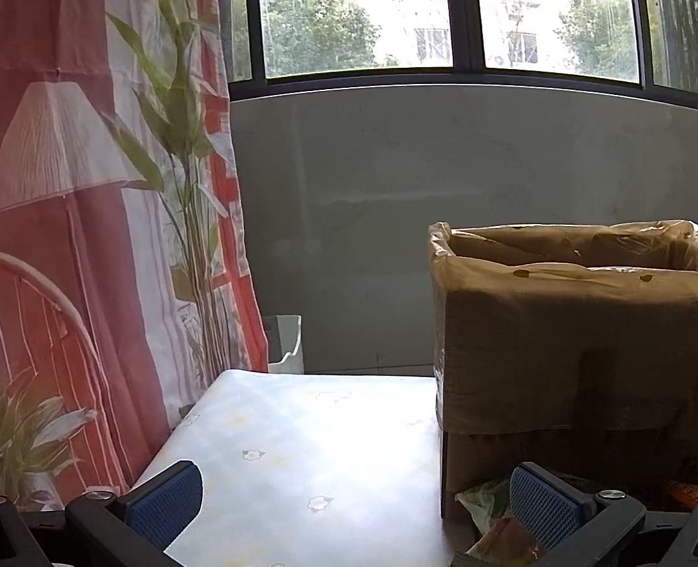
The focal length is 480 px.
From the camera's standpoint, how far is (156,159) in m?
0.61

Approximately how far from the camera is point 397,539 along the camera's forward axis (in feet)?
1.20

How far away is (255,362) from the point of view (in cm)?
91.1

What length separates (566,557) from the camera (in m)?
0.07

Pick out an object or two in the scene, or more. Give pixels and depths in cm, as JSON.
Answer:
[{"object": "table", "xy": [299, 453], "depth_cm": 49.7}, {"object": "brown cardboard box", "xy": [603, 362], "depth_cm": 30.9}, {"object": "red-and-white printed curtain", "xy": [9, 207], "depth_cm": 34.3}]

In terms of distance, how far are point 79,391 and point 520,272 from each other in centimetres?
42.1

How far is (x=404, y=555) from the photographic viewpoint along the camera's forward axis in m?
0.35

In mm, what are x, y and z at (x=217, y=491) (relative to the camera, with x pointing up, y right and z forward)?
(-205, -134, 441)

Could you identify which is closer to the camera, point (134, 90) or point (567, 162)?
point (134, 90)

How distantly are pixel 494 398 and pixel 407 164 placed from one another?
1293mm

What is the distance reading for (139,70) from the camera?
0.55 m

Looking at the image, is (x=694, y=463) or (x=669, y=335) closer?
(x=669, y=335)

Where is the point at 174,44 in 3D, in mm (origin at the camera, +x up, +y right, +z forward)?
(368, -259, 634)

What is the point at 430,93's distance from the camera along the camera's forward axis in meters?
1.47

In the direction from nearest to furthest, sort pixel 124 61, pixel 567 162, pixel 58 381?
pixel 58 381 < pixel 124 61 < pixel 567 162

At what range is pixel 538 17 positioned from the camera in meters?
1.50

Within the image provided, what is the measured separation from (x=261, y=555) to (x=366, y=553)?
90mm

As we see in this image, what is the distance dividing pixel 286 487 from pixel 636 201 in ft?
5.43
